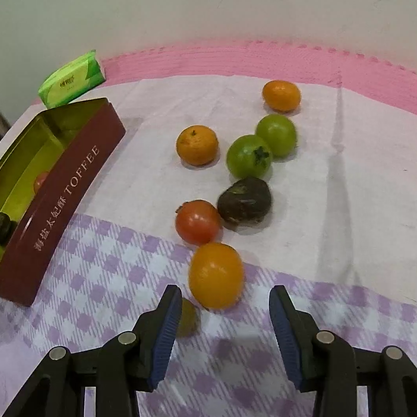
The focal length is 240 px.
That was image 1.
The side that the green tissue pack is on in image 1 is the left.
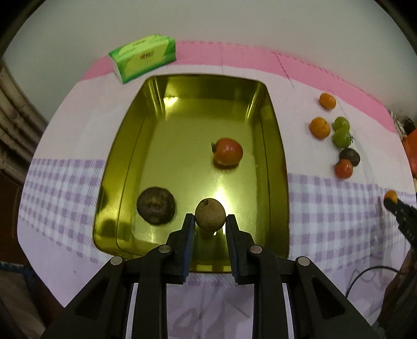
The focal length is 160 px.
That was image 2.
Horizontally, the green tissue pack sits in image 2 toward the left.
